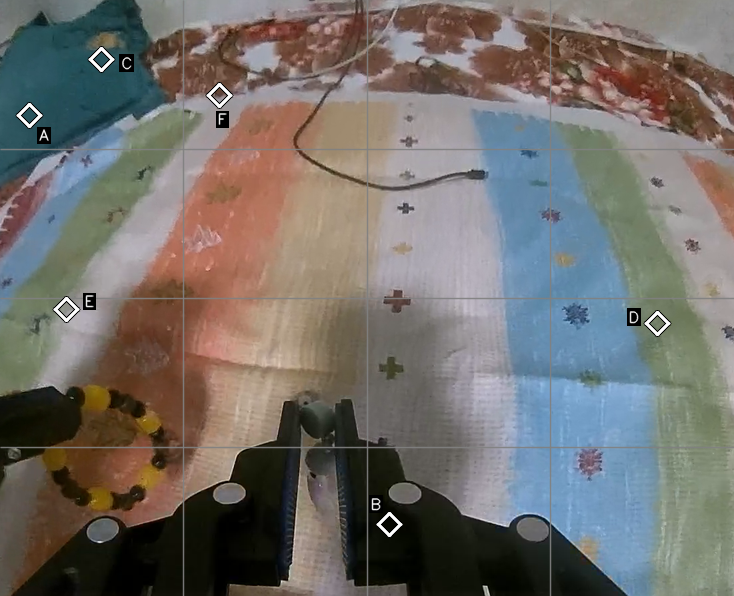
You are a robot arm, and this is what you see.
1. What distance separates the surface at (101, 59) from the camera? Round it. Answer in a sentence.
In this image, the depth of the surface at (101, 59) is roughly 58 centimetres.
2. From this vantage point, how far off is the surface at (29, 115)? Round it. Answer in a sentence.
From the lens, the surface at (29, 115) is about 51 centimetres away.
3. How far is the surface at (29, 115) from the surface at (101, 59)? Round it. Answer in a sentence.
The Euclidean distance from the surface at (29, 115) to the surface at (101, 59) measures 18 centimetres.
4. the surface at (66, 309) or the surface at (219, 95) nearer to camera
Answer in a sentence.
When the surface at (66, 309) and the surface at (219, 95) are compared by distance to the camera, the closer is the surface at (66, 309).
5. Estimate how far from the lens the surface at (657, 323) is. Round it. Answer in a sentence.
The surface at (657, 323) is at a depth of 28 centimetres.
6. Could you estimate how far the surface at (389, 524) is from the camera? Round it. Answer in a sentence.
The photo places the surface at (389, 524) at a depth of 7 centimetres.
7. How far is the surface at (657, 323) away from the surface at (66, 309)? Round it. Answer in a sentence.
Going straight from the surface at (657, 323) to the surface at (66, 309) covers 53 centimetres.
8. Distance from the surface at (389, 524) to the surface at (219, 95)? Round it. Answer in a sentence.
The straight-line distance between the surface at (219, 95) and the surface at (389, 524) is 67 centimetres.
